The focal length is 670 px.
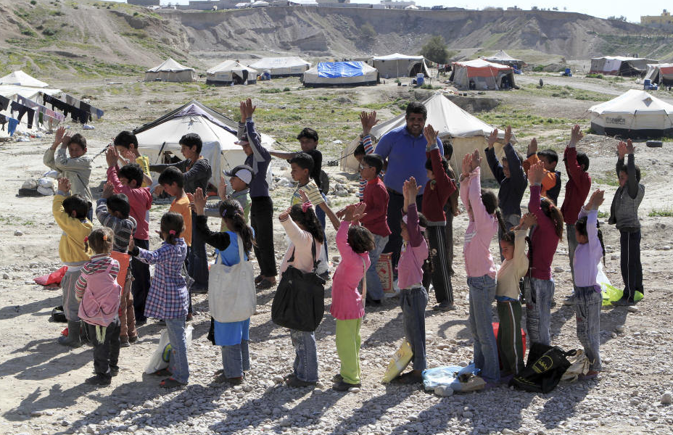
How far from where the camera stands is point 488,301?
16.8 ft

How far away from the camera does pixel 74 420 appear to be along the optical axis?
4.64 m

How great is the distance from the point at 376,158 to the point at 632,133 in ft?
58.3

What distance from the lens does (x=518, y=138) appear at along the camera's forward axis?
908 inches

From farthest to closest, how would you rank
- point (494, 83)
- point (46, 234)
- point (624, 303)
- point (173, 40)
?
point (173, 40) → point (494, 83) → point (46, 234) → point (624, 303)

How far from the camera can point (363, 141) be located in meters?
7.47

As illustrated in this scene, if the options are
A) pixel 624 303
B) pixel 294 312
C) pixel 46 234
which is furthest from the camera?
pixel 46 234

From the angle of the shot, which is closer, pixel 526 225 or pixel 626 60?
pixel 526 225

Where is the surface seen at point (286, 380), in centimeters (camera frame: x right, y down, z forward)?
(-40, 131, 540)

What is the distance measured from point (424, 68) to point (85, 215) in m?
50.7

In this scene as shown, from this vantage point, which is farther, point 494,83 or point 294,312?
point 494,83

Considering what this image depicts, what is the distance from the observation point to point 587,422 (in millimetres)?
4737

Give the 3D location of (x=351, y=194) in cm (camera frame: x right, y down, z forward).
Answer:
(31, -48, 1400)

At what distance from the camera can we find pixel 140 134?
13.6 metres

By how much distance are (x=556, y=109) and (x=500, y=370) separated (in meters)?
28.8

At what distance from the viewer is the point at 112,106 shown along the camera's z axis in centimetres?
3277

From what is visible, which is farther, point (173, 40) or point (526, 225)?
point (173, 40)

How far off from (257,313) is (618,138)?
58.2 ft

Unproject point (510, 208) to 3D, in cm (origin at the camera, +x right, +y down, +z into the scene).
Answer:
(182, -9, 701)

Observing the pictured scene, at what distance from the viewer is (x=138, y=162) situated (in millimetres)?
7212

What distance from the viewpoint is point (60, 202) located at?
5909 mm

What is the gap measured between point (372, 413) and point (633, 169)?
157 inches

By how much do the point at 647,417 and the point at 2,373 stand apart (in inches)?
195
